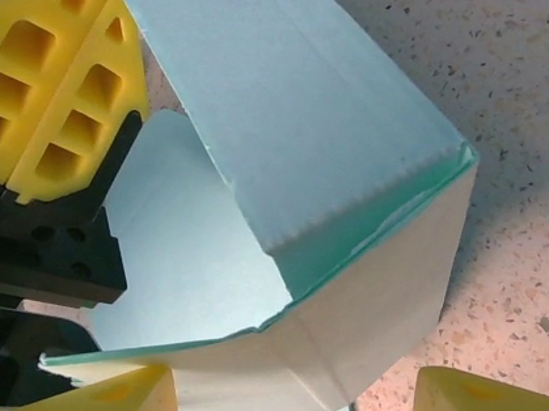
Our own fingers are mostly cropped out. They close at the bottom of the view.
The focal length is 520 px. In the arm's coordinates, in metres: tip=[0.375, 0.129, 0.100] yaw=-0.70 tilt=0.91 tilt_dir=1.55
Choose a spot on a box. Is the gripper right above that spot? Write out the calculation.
Box: pixel (298, 144)
Spot straight below the gripper: (472, 352)
Gap right in the image ≈ 0.008 m, ignoring height (the point only appears left of the landing spot because of the viewpoint)
Gap up in the image ≈ 0.043 m
Image right, in the arm's axes = (cos(yaw), sin(yaw)) = (cos(-0.70), sin(-0.70)) = (0.765, -0.644)
Image up, in the arm's axes = (-sin(yaw), cos(yaw)) = (0.644, 0.765)
Move = gap right * image right + gap up * image up = 0.008 * (0.765, -0.644) + 0.043 * (0.644, 0.765) = (0.034, 0.028) m
Goal = tip + move = (0.375, 0.129) + (0.034, 0.028) = (0.409, 0.157) m
Distance to move = sqrt(0.034^2 + 0.028^2) = 0.044 m
Lined up (within 0.02 m)? 0.044 >= 0.02, so no
